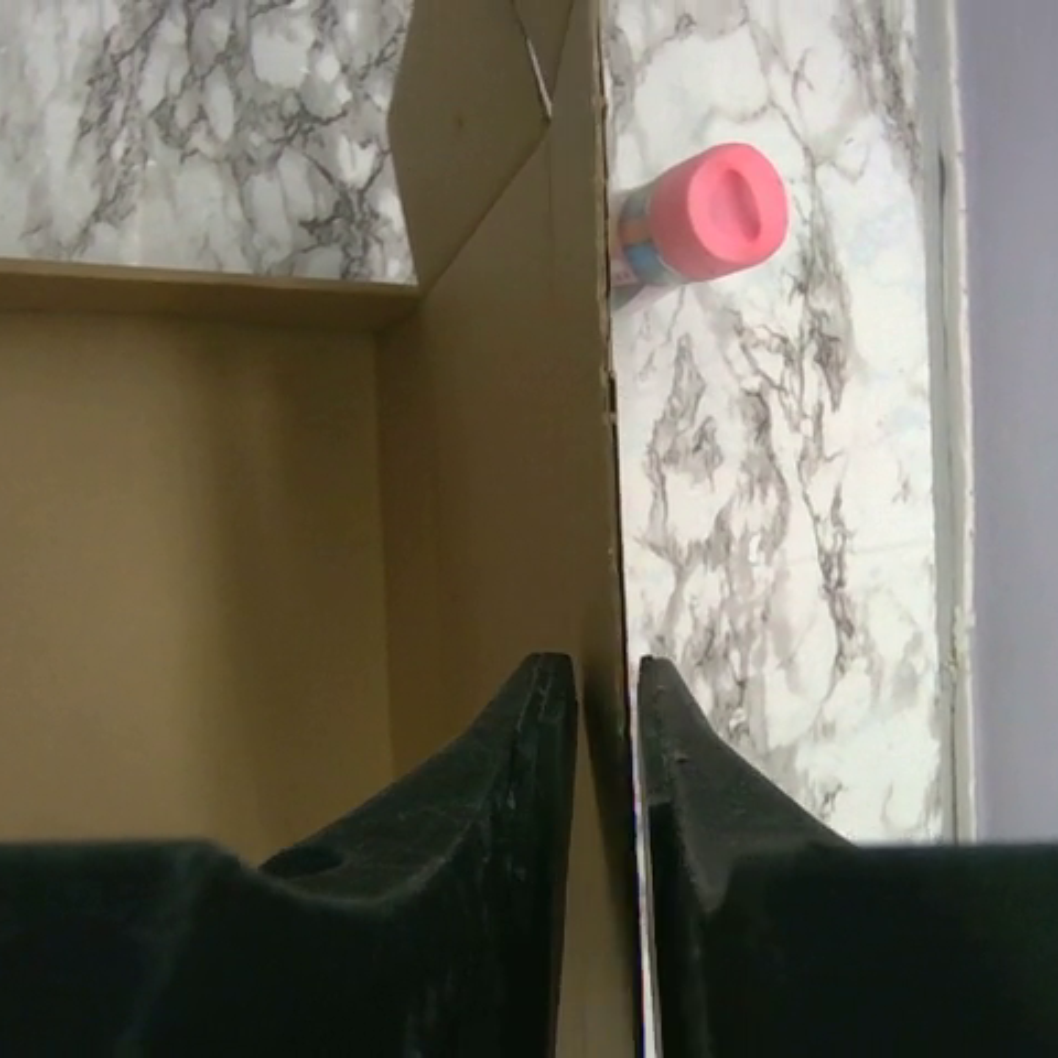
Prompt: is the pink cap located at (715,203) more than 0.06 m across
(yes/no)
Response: No.

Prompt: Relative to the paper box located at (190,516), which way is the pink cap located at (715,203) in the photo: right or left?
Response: right

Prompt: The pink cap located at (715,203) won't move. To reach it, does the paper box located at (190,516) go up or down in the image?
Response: up

